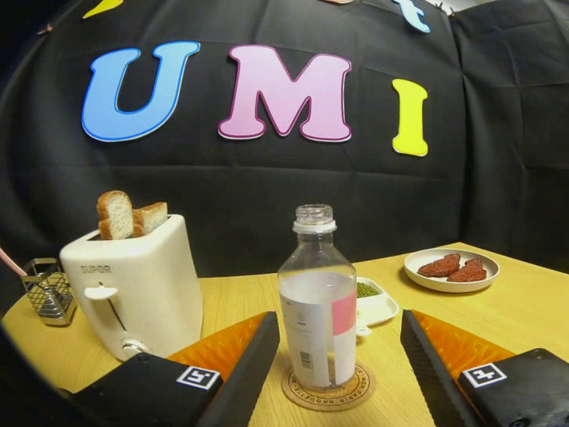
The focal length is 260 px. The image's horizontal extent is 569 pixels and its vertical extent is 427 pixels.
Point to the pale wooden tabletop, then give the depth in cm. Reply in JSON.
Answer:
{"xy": [541, 317], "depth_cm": 19.8}

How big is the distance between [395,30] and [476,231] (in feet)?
3.337

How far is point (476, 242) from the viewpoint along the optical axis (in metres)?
0.854

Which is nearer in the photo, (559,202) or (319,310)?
(319,310)

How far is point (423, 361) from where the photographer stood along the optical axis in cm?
8.4

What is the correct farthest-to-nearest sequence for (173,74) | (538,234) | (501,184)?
(501,184)
(538,234)
(173,74)

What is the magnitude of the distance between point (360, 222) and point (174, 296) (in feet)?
1.890

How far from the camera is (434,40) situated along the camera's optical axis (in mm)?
741

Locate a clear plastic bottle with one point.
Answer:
[317, 294]

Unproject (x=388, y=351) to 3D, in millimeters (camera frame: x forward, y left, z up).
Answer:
(245, -112, -191)

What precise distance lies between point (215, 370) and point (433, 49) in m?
1.267

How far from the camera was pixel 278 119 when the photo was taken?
22.85 inches

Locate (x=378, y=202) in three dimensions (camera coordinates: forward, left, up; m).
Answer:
(0.714, -0.274, 0.038)

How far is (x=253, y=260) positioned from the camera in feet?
1.996

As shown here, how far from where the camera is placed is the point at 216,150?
1.804 feet

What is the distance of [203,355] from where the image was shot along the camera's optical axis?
98 millimetres

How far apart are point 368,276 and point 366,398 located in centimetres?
33.5

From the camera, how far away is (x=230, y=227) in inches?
22.91

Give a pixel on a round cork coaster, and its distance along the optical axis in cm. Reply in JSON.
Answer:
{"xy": [328, 388], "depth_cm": 18.1}

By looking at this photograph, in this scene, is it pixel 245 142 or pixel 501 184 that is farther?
pixel 501 184
